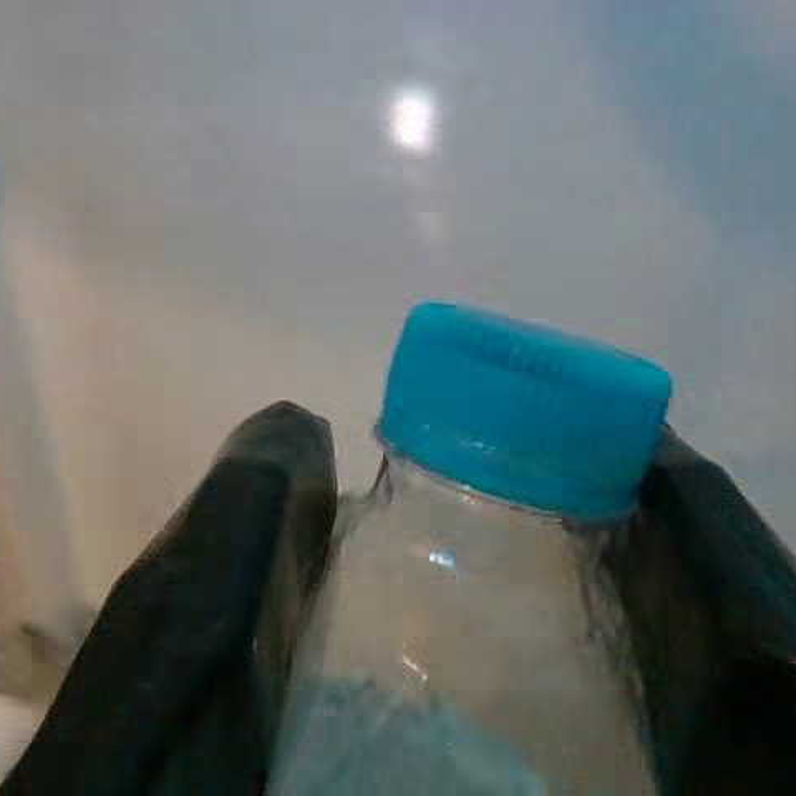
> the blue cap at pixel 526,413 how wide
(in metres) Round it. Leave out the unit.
0.02
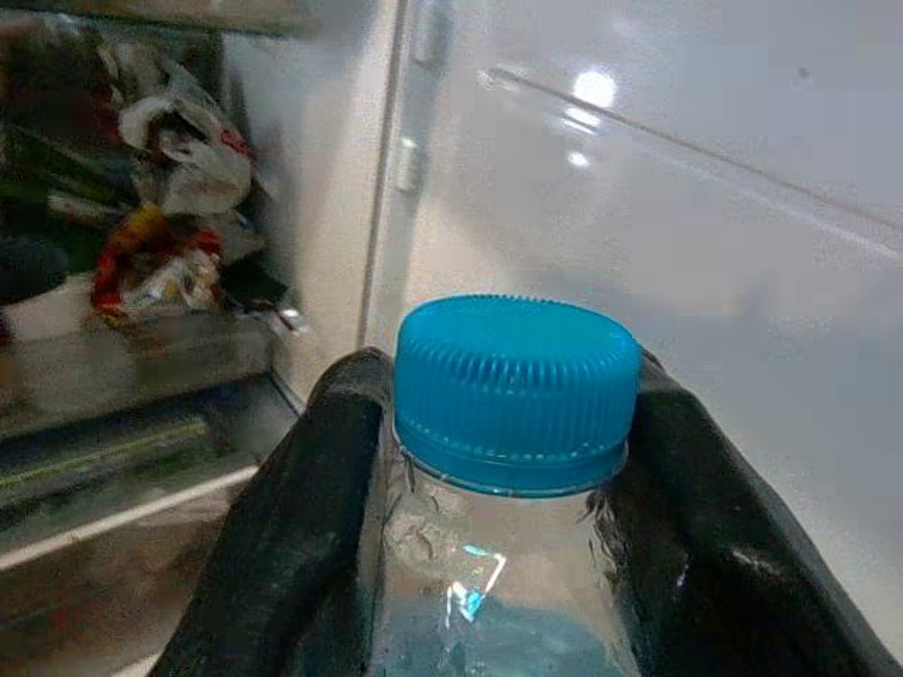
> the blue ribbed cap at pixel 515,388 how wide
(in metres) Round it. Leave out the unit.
0.03
